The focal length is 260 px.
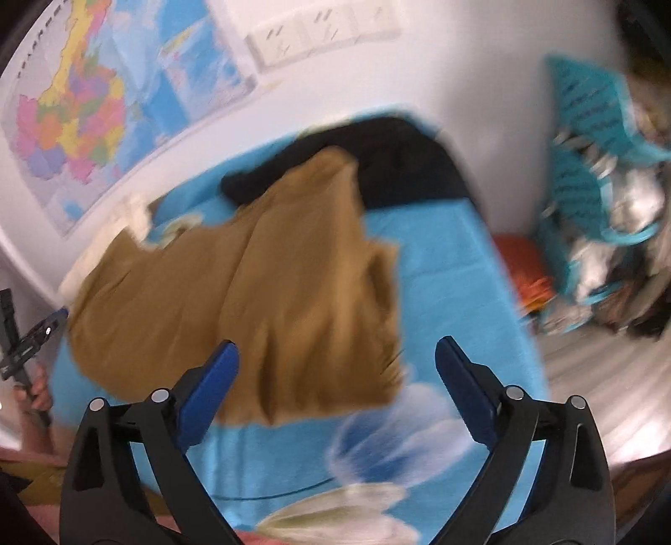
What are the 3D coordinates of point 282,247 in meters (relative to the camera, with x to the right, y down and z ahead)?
(-0.044, -0.020, 0.190)

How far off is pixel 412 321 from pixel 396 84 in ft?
1.32

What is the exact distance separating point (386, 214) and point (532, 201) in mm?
491

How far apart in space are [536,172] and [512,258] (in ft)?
0.74

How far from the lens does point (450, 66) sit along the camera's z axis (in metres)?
0.31

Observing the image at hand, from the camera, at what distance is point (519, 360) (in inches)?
5.13

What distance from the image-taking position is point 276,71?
0.33 m

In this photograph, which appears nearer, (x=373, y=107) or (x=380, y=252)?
(x=380, y=252)

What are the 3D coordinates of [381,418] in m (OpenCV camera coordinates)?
(0.024, 0.085, 0.135)

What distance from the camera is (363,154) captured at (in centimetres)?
29.5

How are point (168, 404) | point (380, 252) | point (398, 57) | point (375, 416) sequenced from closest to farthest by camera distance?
point (168, 404), point (375, 416), point (380, 252), point (398, 57)

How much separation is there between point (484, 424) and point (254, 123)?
20.22 inches

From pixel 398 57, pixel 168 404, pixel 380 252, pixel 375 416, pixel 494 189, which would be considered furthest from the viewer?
pixel 494 189

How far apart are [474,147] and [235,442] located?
0.56m

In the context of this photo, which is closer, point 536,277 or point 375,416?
point 375,416

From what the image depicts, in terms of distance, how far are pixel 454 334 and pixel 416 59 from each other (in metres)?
0.43

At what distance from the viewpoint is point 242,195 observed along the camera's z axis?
339 millimetres

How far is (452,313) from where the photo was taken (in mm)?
167

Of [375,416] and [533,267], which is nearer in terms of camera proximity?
[375,416]

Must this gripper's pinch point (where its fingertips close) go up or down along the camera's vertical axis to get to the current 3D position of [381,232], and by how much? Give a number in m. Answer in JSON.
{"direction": "up", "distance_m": 0.075}

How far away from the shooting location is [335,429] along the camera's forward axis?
0.448 ft

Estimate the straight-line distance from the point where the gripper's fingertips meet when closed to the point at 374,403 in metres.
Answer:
0.04

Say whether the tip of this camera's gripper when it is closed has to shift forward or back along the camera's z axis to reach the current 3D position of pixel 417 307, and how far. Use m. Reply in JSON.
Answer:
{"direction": "forward", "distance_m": 0.048}

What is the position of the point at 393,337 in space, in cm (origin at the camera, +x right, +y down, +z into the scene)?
(3.3, 4.1, 16.3)

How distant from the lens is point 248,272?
18.0 cm

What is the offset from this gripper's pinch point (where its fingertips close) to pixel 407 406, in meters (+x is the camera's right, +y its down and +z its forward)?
(0.037, 0.041, 0.007)

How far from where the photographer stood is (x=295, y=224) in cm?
20.3
